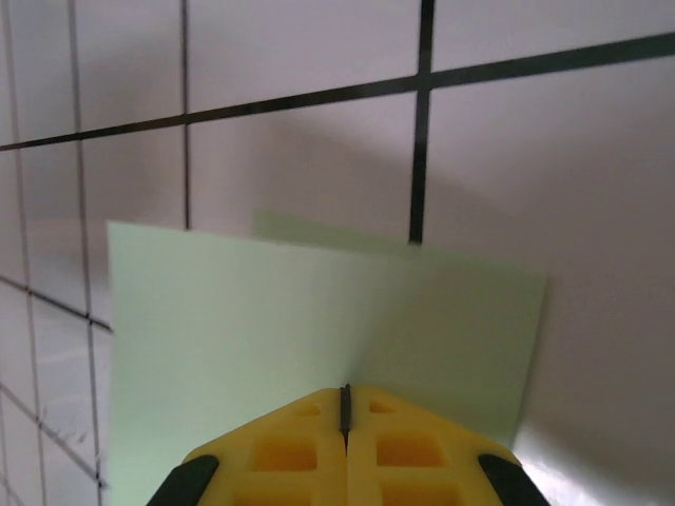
[request] How far does the spot at pixel (282, 312) lie from the point of view of this shot (inches)? A rough figure will do.
[reply] Around 5 in
[request] I need to know which is nearer the camera, the spot at pixel (357, 339) or the spot at pixel (116, 20).
[reply] The spot at pixel (357, 339)
[request] how far away is the spot at pixel (59, 417) from the camera in this shot
(Unit: inches) A rough figure will do.
[reply] Around 11 in
[request] Who's closer to the camera, the spot at pixel (622, 290) or the spot at pixel (210, 209)?
[reply] The spot at pixel (622, 290)
